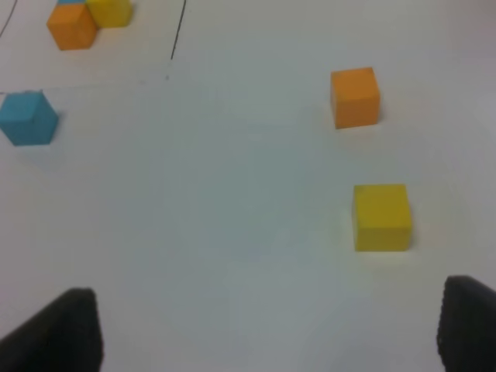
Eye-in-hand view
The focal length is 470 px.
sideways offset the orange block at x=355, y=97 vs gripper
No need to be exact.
10 centimeters to the right.

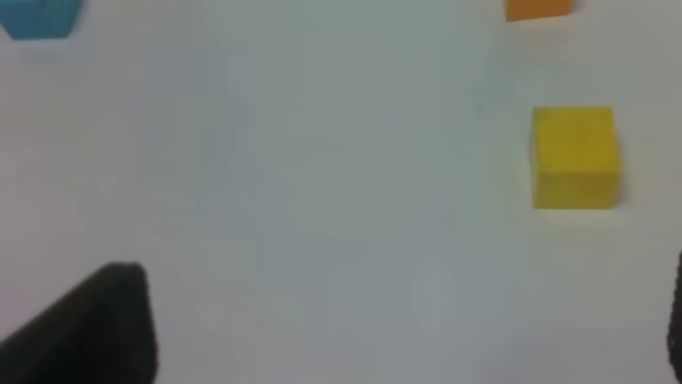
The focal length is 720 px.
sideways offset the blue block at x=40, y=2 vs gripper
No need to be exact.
19 centimeters to the left.

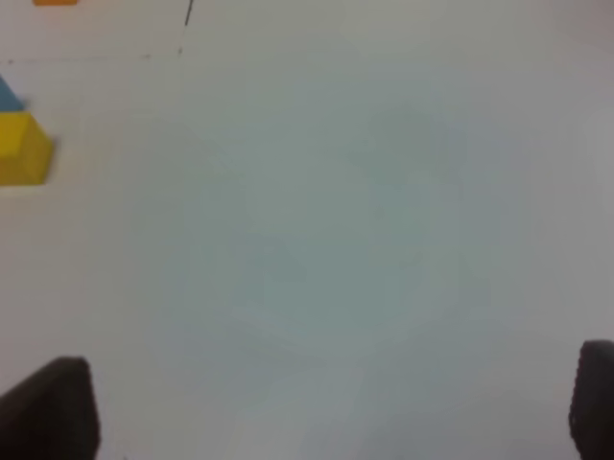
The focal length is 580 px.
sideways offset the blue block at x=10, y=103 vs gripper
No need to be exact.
20 centimeters to the left.

